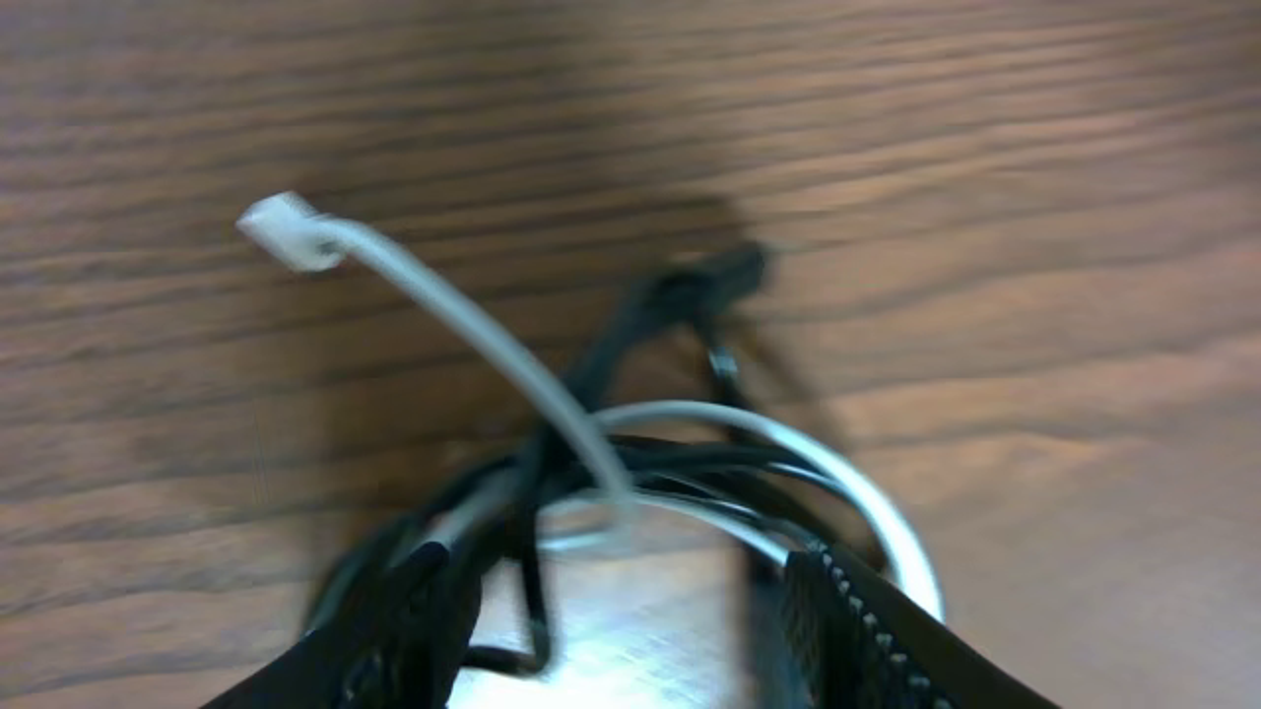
[INFO] the white plug seen at (278, 223) aperture needed: 1.2cm
[INFO] the white plug seen at (278, 223) span: 1.9cm
[INFO] the white plug seen at (278, 223) observed depth: 12.6cm
